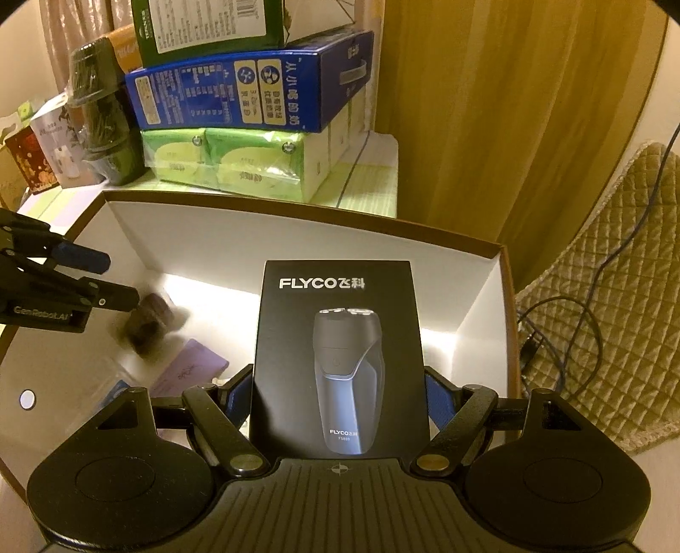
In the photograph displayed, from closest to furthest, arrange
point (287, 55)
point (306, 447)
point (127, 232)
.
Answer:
1. point (306, 447)
2. point (287, 55)
3. point (127, 232)

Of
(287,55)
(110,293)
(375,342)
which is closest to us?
(375,342)

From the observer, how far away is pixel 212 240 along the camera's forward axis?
0.247 m

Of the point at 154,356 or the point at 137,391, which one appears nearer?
the point at 137,391

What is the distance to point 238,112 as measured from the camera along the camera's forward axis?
29.7 cm

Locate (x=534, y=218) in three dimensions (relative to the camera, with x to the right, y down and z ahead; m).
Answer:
(0.422, -0.165, 0.580)

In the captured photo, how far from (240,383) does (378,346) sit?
2.20 inches

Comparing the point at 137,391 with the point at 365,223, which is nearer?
the point at 137,391

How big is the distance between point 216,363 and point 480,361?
0.207 metres

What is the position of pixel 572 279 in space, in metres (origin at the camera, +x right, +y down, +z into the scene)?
(0.452, -0.030, 0.493)

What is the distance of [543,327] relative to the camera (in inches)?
22.43

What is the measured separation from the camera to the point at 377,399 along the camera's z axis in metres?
0.116

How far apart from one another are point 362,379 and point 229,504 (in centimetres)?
8.0

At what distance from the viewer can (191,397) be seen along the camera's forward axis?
3.31 inches

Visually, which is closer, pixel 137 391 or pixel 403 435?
pixel 137 391

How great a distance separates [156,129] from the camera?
341 millimetres

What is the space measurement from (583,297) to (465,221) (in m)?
0.293

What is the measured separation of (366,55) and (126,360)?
472 millimetres

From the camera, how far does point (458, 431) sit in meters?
0.069

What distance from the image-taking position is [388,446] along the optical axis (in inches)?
4.22

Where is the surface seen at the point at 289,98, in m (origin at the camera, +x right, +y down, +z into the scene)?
(-0.049, -0.195, 0.272)

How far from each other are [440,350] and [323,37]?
35.6 centimetres

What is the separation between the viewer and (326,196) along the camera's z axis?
0.385 metres
